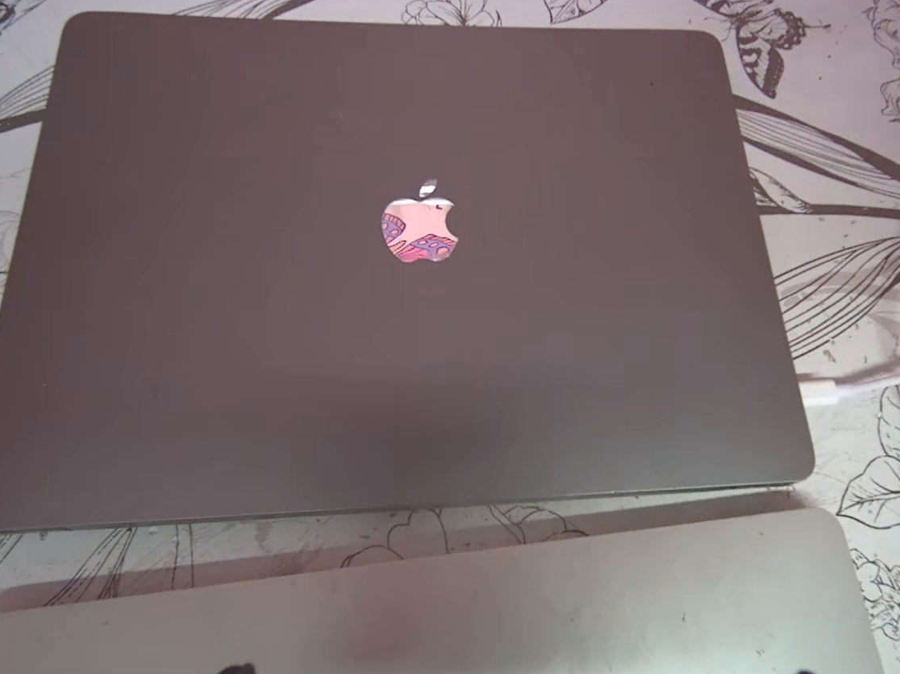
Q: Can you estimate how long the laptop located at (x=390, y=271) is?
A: Based on the photo, the length of the laptop located at (x=390, y=271) is estimated at 0.302m.
